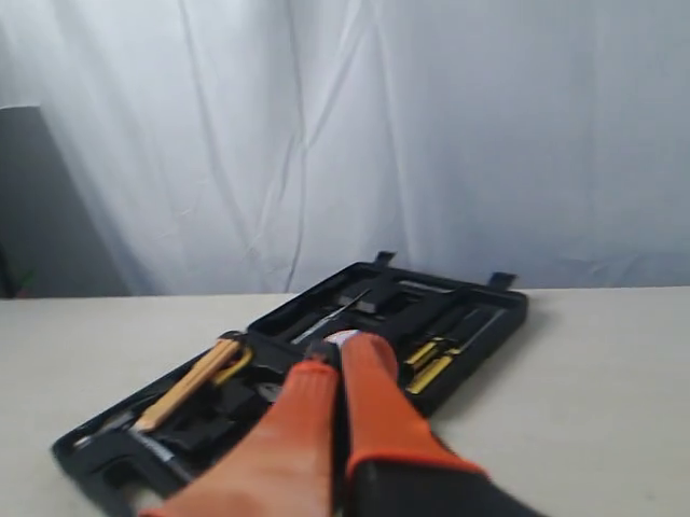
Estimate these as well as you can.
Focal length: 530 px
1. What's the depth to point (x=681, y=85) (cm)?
58.9 cm
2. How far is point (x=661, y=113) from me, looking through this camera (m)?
0.607 m
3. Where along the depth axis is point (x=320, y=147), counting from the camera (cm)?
77.2 cm
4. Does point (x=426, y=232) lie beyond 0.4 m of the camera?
Yes
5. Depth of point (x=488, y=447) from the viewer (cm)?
42.9 cm
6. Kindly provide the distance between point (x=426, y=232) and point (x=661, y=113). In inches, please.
12.5 in
